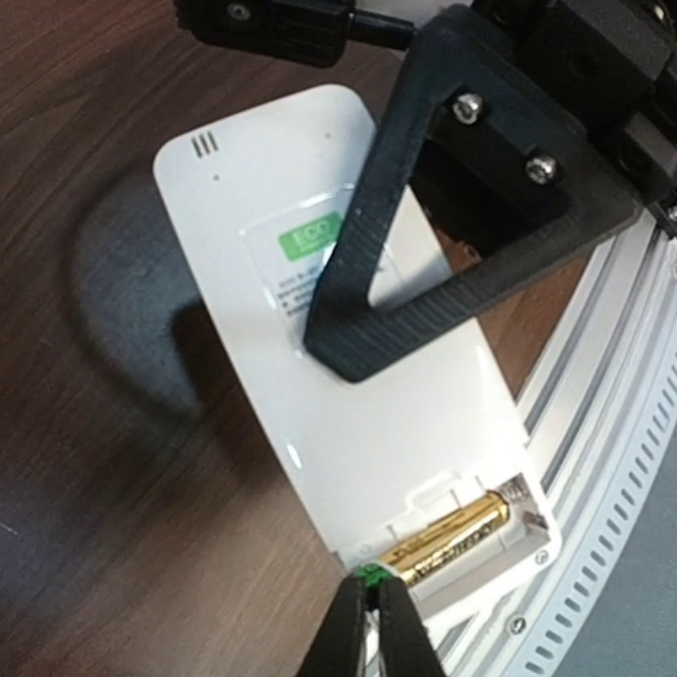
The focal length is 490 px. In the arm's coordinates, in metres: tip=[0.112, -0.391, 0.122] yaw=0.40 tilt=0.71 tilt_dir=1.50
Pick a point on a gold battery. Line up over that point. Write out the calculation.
Gold battery: at (448, 539)
Spot straight below the gripper: (372, 595)
Offset right in the image ~ 0.020 m
Offset up in the image ~ 0.011 m
Image right, in the arm's axes = (cos(yaw), sin(yaw)) = (cos(0.40), sin(0.40)) = (0.921, 0.389)
Image up, in the arm's axes = (-sin(yaw), cos(yaw)) = (-0.389, 0.921)
Move = offset right * image right + offset up * image up = 0.020 * (0.921, 0.389) + 0.011 * (-0.389, 0.921) = (0.014, 0.018) m
Goal = tip + move = (0.112, -0.391) + (0.014, 0.018) = (0.126, -0.373) m
Distance to move = sqrt(0.014**2 + 0.018**2) = 0.023 m
Lined up already (within 0.02 m)? 0.023 >= 0.02, so no
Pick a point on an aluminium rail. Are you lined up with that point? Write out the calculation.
Aluminium rail: at (647, 416)
Spot straight below the gripper: (372, 595)
Offset right in the image ~ 0.240 m
Offset up in the image ~ 0.044 m
Image right, in the arm's axes = (cos(yaw), sin(yaw)) = (cos(0.40), sin(0.40)) = (0.921, 0.389)
Image up, in the arm's axes = (-sin(yaw), cos(yaw)) = (-0.389, 0.921)
Move = offset right * image right + offset up * image up = 0.240 * (0.921, 0.389) + 0.044 * (-0.389, 0.921) = (0.204, 0.134) m
Goal = tip + move = (0.112, -0.391) + (0.204, 0.134) = (0.316, -0.257) m
Distance to move = sqrt(0.204**2 + 0.134**2) = 0.244 m
Lined up (within 0.02 m)? 0.244 >= 0.02, so no
